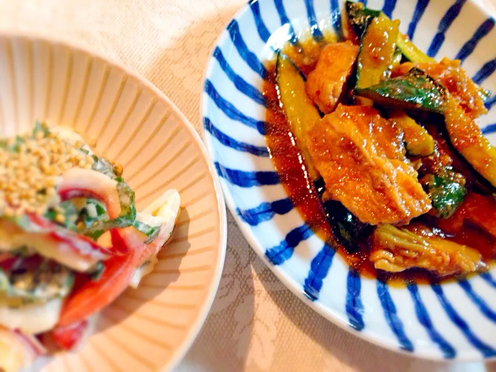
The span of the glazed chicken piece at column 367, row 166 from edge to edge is 3.6 cm.
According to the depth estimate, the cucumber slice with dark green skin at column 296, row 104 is 21.9 cm from the camera.
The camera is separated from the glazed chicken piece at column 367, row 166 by 19.5 cm.
